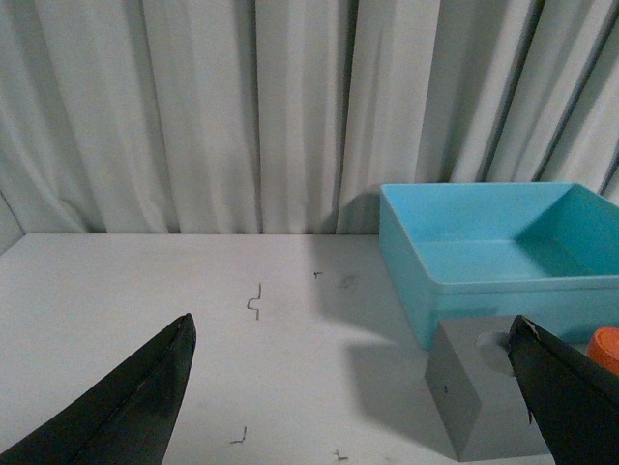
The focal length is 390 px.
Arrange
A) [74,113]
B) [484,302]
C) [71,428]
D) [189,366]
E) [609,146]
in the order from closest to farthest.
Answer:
[71,428] → [189,366] → [484,302] → [74,113] → [609,146]

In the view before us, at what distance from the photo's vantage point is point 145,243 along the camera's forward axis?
0.604 m

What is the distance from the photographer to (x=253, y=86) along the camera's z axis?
502 millimetres

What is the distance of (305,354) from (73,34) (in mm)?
456

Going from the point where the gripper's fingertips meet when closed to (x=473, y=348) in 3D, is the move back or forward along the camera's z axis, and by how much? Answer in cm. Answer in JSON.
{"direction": "forward", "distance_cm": 22.6}

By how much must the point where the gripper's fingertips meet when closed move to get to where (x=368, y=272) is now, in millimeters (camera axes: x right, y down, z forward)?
(76, 28, 448)

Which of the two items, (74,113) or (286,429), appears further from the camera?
(74,113)

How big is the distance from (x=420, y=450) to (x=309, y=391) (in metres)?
0.114

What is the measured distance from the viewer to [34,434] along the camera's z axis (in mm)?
62

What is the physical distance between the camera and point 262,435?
34.3 centimetres

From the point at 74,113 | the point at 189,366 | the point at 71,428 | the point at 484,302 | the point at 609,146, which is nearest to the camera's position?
the point at 71,428

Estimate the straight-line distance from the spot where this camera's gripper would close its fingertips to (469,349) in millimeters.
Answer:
268

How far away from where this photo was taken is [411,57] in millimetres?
475

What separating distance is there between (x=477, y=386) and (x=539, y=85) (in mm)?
415

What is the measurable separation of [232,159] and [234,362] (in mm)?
283

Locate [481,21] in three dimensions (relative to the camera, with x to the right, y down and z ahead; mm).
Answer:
(213, -268, 474)

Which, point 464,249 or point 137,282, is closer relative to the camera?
point 137,282

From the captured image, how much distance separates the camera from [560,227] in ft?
2.015

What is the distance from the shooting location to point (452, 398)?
0.334 m

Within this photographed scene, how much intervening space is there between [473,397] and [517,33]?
0.439 metres

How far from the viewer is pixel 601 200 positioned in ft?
1.775

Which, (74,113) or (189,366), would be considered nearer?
(189,366)

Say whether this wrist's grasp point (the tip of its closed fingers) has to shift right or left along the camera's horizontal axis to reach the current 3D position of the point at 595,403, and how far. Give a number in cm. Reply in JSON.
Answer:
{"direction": "right", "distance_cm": 4.6}

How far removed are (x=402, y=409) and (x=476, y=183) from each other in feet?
1.177

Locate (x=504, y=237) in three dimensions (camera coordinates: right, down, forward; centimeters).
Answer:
(31.7, -0.1, 62.5)

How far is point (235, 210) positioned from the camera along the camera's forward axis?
0.604 meters

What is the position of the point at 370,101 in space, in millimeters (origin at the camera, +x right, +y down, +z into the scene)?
(79, -176, 496)
